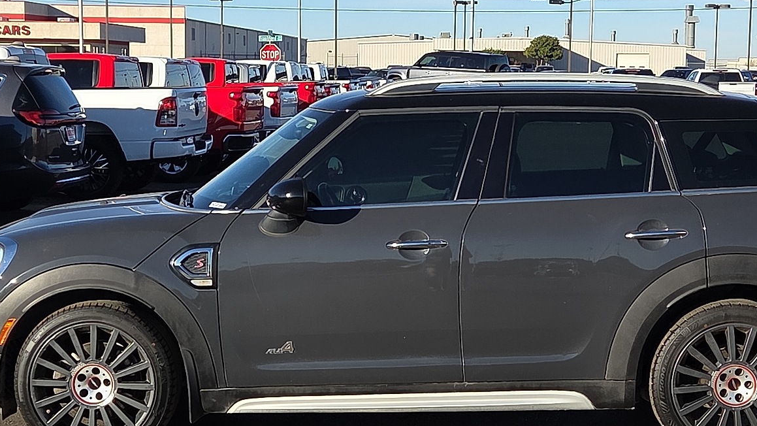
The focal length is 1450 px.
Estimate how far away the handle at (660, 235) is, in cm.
597.0
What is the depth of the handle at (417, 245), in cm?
593.9
